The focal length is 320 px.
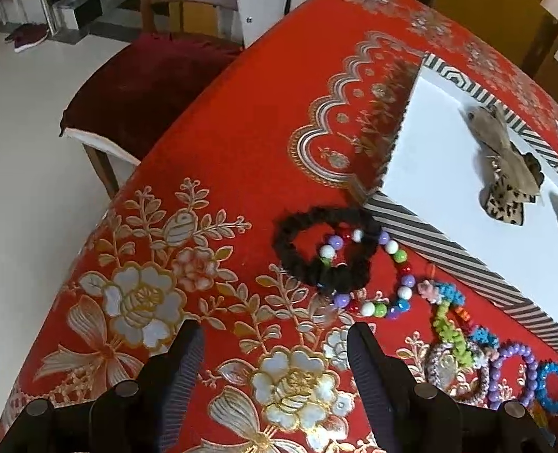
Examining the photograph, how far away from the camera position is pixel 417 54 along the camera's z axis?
0.347m

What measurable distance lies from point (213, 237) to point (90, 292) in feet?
0.284

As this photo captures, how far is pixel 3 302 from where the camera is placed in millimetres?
754

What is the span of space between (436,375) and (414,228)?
0.101m

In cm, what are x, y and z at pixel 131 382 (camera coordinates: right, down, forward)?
(-4.1, 4.3, 7.4)

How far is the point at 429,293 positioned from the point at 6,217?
4.299 feet

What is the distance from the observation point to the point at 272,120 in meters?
0.247

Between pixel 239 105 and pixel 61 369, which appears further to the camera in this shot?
pixel 239 105

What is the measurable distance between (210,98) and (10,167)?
1.267 m

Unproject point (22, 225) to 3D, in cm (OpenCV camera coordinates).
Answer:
(-91.6, -2.7, 87.2)

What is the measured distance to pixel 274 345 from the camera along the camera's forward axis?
17.7cm

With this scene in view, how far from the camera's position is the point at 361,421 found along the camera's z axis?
16.5cm

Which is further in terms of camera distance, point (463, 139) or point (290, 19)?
point (290, 19)

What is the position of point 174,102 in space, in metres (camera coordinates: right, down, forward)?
(-0.228, -0.278, 0.647)

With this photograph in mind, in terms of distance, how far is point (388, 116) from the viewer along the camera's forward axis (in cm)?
27.5

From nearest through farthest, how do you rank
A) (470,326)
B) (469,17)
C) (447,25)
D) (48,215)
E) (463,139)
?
(470,326)
(463,139)
(447,25)
(469,17)
(48,215)

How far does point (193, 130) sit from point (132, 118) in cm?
48.2

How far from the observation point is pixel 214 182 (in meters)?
0.215

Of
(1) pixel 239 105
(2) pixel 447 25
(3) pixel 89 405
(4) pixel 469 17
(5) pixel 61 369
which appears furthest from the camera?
(4) pixel 469 17

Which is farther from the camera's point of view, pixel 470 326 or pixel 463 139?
pixel 463 139

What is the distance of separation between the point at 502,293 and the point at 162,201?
9.93 inches

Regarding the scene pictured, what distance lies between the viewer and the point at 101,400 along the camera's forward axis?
65 millimetres

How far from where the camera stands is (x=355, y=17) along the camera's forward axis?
35.8 cm
